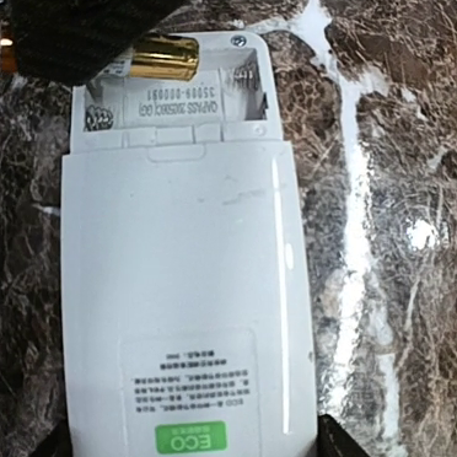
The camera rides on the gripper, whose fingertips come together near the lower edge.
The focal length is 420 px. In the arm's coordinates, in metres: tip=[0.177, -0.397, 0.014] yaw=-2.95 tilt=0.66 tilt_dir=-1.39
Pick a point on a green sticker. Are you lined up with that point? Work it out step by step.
Green sticker: at (178, 439)
Going straight down, the gripper lands at: (198, 439)
Error right in the picture ≈ -0.004 m
Error up in the picture ≈ 0.005 m
Picture right, in the arm's axes = (cos(yaw), sin(yaw)) = (cos(-2.95), sin(-2.95)) = (-0.982, -0.190)
Picture up, in the arm's axes = (-sin(yaw), cos(yaw)) = (0.190, -0.982)
Move = error right × picture right + error up × picture up = -0.004 × (-0.982, -0.190) + 0.005 × (0.190, -0.982) = (0.005, -0.004) m
Goal = tip + move = (0.177, -0.397) + (0.005, -0.004) = (0.182, -0.401) m
Length of the move = √(0.005² + (-0.004)²) = 0.006 m
Lined up (within 0.02 m)? 0.006 < 0.02, so yes
